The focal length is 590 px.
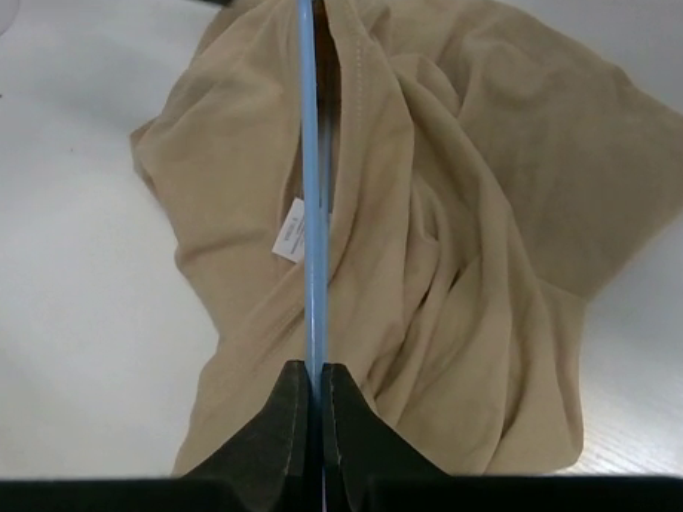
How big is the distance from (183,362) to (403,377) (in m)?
0.139

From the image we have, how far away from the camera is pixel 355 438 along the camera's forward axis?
0.092 meters

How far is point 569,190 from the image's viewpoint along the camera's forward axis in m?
0.317

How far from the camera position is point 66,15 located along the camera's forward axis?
498 millimetres

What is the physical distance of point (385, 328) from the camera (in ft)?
0.851

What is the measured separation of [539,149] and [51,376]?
328mm

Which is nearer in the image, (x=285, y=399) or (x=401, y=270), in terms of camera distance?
(x=285, y=399)

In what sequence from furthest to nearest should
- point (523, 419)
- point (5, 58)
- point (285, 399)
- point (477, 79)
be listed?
1. point (5, 58)
2. point (477, 79)
3. point (523, 419)
4. point (285, 399)

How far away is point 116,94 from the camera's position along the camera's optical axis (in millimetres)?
446

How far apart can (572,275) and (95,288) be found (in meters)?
0.292

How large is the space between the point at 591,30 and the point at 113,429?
0.372 metres

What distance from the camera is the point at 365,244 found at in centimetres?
27.8

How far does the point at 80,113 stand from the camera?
448mm

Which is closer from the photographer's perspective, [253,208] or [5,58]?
[253,208]

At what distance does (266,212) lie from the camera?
30.5cm

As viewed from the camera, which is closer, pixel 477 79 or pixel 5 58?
pixel 477 79

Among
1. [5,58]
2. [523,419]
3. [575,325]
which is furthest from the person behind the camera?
[5,58]

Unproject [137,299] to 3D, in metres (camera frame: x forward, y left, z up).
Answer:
(0.369, 0.131, -0.028)

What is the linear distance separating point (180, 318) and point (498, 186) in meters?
0.201

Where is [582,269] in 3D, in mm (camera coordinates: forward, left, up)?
(300, -123, -7)

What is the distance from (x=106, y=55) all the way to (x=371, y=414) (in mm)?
451

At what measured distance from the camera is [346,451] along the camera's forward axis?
0.087 meters

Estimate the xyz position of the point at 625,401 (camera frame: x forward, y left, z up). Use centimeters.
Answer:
(27.3, -13.4, -6.9)
